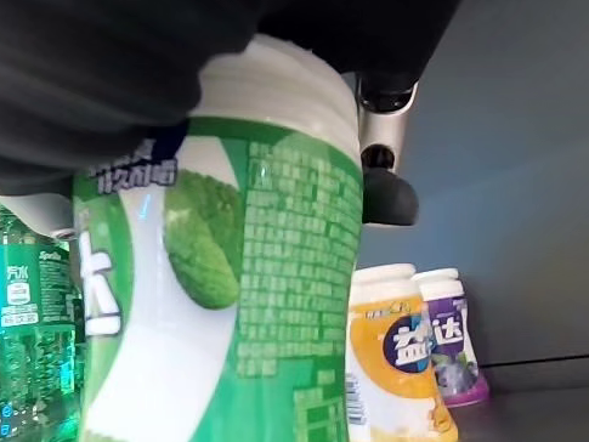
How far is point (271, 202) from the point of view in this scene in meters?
0.06

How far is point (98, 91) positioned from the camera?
5.3 cm

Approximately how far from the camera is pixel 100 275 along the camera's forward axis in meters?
0.06

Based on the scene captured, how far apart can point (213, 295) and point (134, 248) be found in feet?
0.05

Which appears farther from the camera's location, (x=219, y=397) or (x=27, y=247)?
(x=27, y=247)

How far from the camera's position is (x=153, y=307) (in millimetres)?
61

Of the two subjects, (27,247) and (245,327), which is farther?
(27,247)

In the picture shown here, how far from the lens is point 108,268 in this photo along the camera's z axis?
0.06 meters

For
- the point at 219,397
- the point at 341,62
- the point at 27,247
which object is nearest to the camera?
the point at 219,397

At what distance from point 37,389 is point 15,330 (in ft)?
0.13

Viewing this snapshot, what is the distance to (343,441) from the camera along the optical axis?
72 mm

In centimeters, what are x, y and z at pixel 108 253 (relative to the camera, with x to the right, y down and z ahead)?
(-3.0, 0.5, 6.0)

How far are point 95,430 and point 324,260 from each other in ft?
0.16

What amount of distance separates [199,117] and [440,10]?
4.2 cm

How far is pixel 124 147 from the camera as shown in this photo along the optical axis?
62 mm

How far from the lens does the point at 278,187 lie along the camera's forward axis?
0.06m

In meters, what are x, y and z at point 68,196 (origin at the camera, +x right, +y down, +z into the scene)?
(-0.044, -0.005, 0.073)
